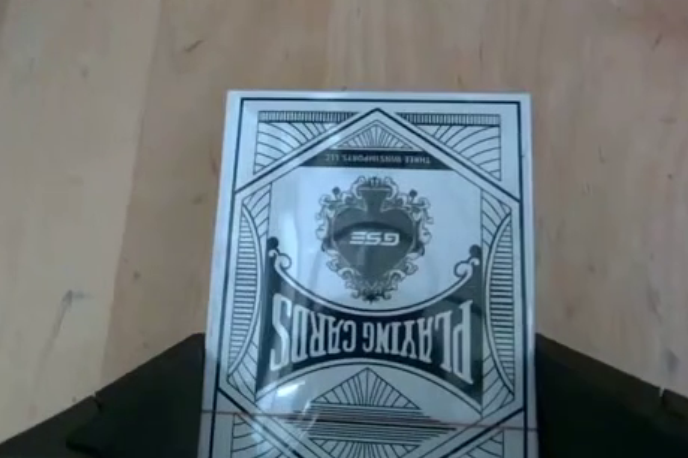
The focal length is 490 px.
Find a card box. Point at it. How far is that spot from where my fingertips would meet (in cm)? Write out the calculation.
Where the fingertips would meet: at (353, 348), depth ≈ 11.0 cm
Card box: at (373, 289), depth ≈ 9.9 cm
Ahead = object depth - fingertip depth = 9.9 - 11.0 = -1.1 cm
Right of the fingertips ≈ 0.3 cm
Down from the fingertips ≈ -1.4 cm
Distance = sqrt(ahead^2 + right^2 + down^2) = sqrt((-1.1)^2 + 0.3^2 + (-1.4)^2) = 1.8 cm
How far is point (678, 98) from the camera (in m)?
0.12
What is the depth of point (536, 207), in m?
0.11
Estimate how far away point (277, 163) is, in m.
0.11
